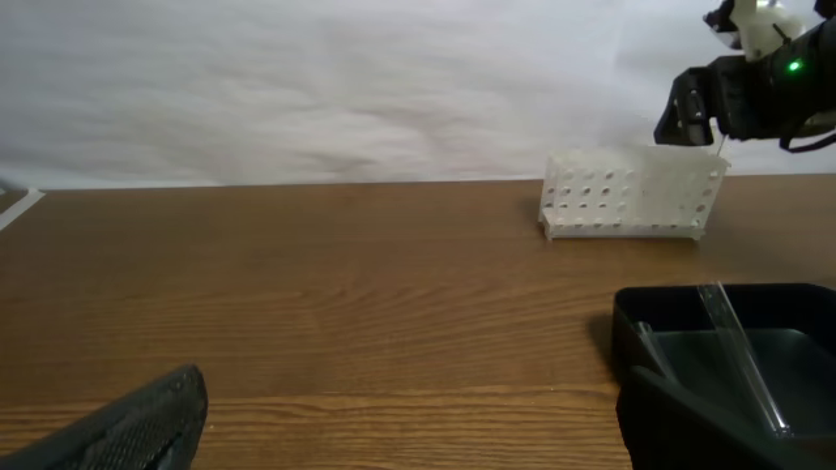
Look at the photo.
The distance from the fingertips to the rack at (632,197) is four hundred forty-six millimetres.
Along the gripper's pointing direction, the tray at (732,325) lies ahead of the fingertips by two hundred nine millimetres.
The lateral offset of the tray at (732,325) from the gripper fingertips is two hundred fifty-six millimetres to the right.
